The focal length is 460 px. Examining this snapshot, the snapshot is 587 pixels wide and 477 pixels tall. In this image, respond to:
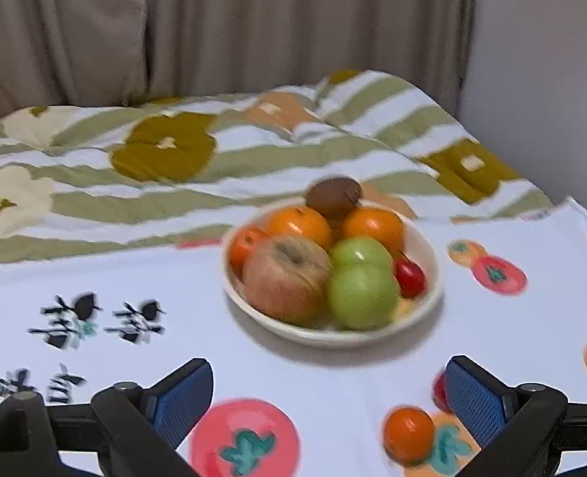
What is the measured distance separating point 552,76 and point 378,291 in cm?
103.6

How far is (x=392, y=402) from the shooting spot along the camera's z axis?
0.32 meters

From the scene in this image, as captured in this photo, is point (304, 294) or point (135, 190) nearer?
point (304, 294)

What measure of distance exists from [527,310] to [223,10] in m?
1.22

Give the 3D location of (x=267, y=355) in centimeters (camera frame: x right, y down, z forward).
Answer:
(-2.1, 9.2, 35.4)

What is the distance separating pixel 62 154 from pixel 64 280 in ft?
2.44

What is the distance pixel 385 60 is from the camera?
4.773 ft

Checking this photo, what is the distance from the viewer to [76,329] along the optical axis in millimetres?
371

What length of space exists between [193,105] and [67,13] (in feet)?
1.57

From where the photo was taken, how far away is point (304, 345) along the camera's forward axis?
36.3 centimetres

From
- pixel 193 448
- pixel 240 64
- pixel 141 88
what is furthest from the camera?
pixel 240 64

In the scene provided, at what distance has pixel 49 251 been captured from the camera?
0.76m

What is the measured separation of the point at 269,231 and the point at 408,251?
136 millimetres

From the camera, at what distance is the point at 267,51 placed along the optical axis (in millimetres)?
1360

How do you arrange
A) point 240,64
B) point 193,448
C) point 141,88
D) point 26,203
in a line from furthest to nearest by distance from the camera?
point 240,64 → point 141,88 → point 26,203 → point 193,448

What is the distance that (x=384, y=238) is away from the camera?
420 millimetres

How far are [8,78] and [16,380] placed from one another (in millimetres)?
1248

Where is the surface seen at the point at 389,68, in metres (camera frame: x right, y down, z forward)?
(0.319, -0.582, 1.475)

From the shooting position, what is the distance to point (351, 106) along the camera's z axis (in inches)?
47.19

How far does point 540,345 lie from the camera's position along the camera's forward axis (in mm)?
354

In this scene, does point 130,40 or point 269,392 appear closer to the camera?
point 269,392

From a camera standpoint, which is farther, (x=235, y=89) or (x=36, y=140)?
(x=235, y=89)

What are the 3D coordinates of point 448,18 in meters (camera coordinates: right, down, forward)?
(0.493, -0.726, 1.324)
